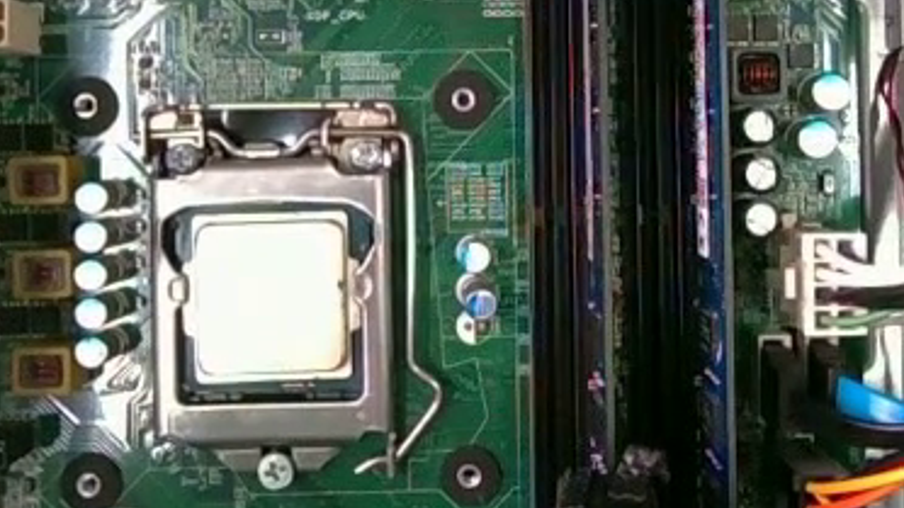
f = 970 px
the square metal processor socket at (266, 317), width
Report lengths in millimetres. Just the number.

31

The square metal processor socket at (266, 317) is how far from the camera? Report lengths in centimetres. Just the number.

18.6

